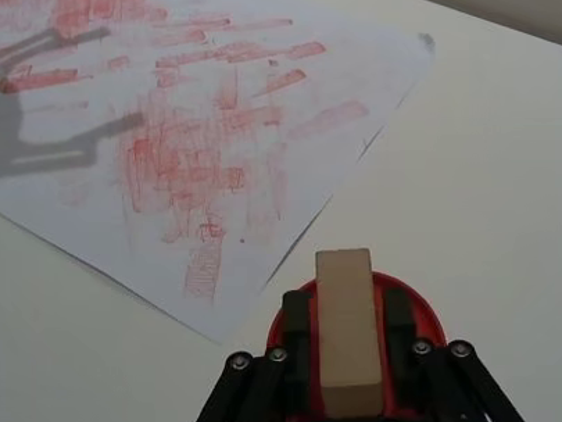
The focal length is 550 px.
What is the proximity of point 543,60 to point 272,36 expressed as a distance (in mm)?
152

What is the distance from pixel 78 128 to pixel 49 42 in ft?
0.26

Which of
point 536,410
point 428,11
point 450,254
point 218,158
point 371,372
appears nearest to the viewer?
point 371,372

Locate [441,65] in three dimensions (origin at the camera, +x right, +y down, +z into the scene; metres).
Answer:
(0.087, -0.079, 0.285)

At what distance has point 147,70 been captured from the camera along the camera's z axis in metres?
0.31

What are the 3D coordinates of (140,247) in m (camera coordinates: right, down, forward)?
(-0.061, 0.016, 0.248)

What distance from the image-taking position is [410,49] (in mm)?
296

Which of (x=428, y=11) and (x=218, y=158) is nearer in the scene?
(x=218, y=158)

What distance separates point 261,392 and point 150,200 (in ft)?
0.48

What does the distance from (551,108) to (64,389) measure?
24.8 cm

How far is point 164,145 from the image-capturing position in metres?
0.28

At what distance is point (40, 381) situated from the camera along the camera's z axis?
22.0cm

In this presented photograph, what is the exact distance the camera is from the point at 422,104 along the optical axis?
0.891 feet

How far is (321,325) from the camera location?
0.16 m

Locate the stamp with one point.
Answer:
(346, 329)

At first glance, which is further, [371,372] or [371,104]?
[371,104]

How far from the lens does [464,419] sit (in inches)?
4.80

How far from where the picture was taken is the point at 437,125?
0.863 feet
